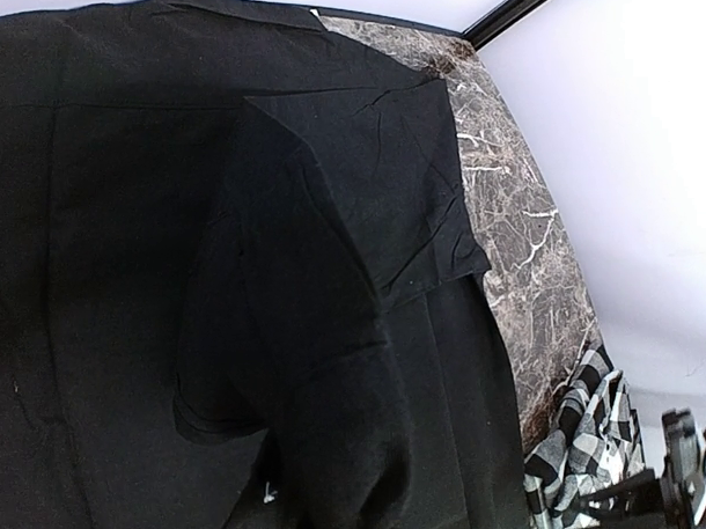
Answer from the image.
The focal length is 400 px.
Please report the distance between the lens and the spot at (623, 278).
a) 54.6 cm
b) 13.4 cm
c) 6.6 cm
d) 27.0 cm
a

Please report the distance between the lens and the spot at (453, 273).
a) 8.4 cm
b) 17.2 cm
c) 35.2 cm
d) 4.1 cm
c

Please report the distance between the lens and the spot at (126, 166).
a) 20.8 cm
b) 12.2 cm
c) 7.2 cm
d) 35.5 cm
a

